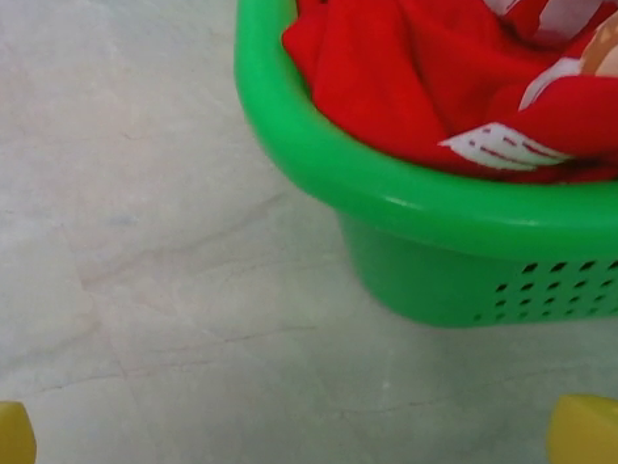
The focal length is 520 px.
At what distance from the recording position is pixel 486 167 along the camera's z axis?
0.10 m

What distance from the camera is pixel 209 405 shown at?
0.554 ft

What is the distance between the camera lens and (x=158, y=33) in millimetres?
338

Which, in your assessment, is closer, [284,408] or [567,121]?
[567,121]

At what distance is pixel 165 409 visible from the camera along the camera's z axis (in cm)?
16.8

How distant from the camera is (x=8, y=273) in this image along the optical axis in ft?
0.68

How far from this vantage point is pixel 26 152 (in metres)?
0.26

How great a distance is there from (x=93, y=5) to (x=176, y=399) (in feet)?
1.06

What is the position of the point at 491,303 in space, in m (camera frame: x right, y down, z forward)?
(0.057, 0.022, 0.164)

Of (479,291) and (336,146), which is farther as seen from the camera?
(479,291)

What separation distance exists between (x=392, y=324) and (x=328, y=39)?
0.11m

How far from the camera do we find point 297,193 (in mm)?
233

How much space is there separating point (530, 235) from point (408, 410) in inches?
3.53

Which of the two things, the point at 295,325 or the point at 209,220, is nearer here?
the point at 295,325

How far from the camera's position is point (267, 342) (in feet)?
0.60

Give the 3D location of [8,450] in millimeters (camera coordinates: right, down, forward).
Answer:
(-51, 37, 84)
